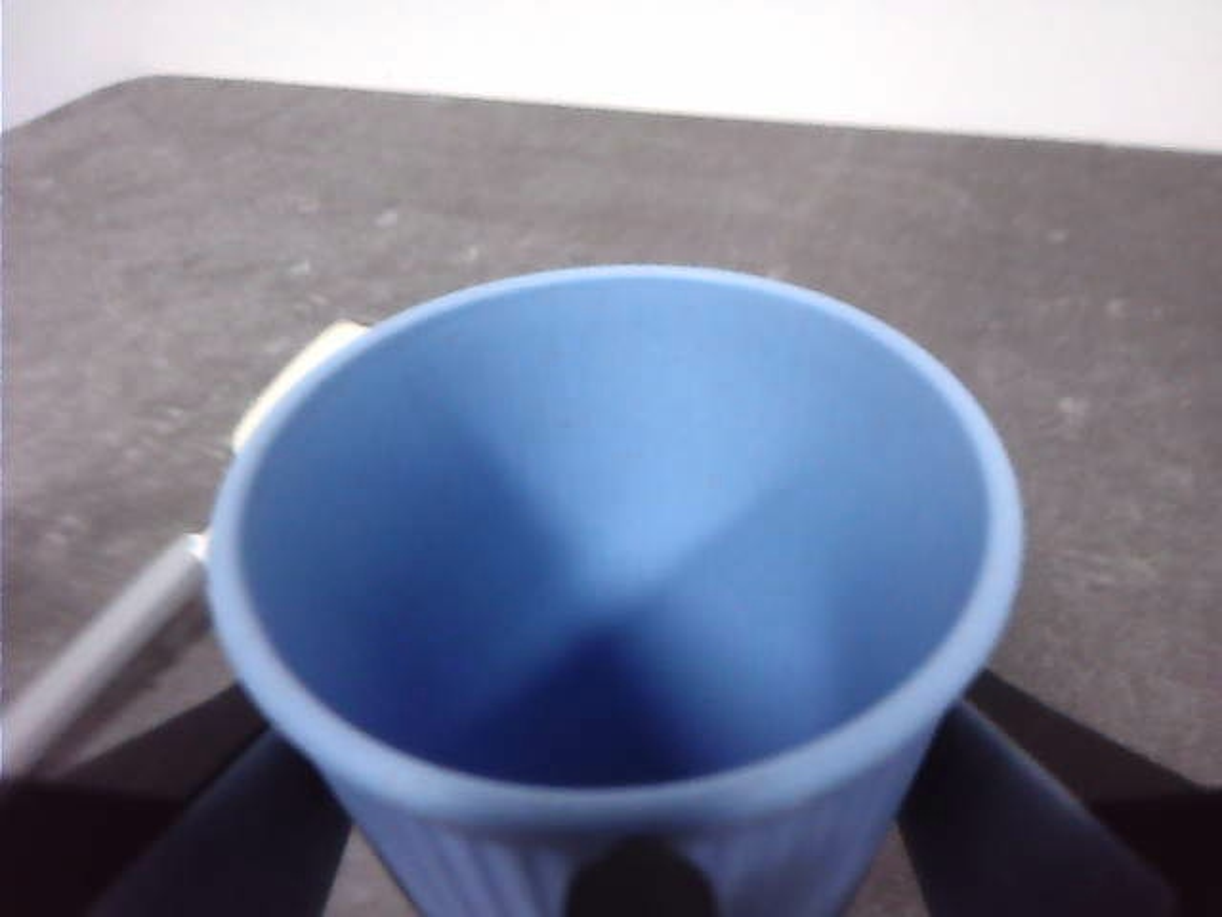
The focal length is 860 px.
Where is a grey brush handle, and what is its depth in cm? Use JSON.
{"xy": [98, 660], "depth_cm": 29.5}
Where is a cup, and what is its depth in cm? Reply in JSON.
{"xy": [611, 556], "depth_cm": 14.0}
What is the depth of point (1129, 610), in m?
0.294
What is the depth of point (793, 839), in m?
0.067
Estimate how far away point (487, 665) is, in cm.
13.7
